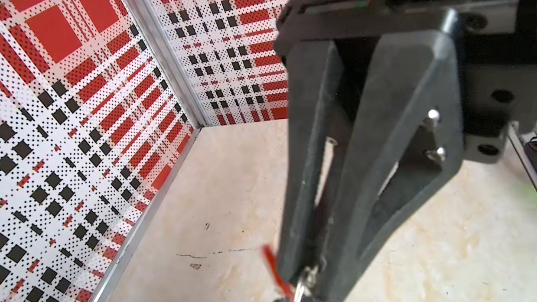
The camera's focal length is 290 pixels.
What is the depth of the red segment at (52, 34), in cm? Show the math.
Real size ≈ 5.5 cm
Edge pixels: (40, 42), (68, 24)
Size in pixels = sqrt((68 - 40)^2 + (42 - 24)^2) = 33 px
Depth = focal length * real size / size in pixels = 290 * 5.5 / 33 = 48.3 cm
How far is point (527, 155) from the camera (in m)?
0.50
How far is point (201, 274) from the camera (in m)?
0.50
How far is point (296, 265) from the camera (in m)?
0.09
